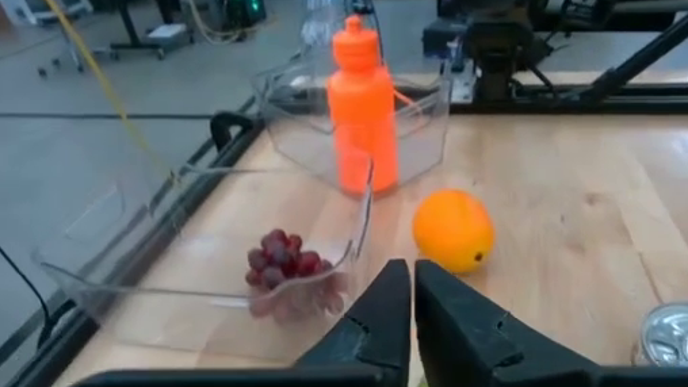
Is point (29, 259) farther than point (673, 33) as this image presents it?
Yes

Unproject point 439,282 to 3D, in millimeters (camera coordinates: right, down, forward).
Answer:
(20, 18, 90)

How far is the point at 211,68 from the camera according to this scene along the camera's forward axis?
11.807ft

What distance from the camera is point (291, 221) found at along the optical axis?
50.4 centimetres

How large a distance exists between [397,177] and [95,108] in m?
3.25

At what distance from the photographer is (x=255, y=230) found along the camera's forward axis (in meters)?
0.50

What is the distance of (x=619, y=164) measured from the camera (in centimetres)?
50.9

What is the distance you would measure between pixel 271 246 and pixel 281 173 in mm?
222

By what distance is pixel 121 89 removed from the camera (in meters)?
3.44

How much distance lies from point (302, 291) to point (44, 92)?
13.361 feet

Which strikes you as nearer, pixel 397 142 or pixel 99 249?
pixel 99 249

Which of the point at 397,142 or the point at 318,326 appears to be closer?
the point at 318,326

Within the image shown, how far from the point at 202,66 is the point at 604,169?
3.62 m

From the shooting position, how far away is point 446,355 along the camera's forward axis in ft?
0.26

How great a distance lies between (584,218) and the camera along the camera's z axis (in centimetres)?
44.1

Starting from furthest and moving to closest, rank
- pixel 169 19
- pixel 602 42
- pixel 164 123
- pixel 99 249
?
pixel 169 19, pixel 164 123, pixel 602 42, pixel 99 249

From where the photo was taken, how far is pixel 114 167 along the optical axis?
239.2cm

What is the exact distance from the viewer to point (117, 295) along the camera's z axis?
0.34 m

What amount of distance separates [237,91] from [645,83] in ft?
9.27

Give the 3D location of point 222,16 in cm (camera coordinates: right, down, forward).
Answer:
(-120.6, -176.7, 446.4)

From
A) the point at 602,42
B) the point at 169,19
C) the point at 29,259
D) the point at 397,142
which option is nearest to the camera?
the point at 397,142

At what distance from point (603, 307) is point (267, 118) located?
0.45 meters

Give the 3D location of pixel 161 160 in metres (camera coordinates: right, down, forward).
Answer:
(-0.987, -0.180, 2.443)
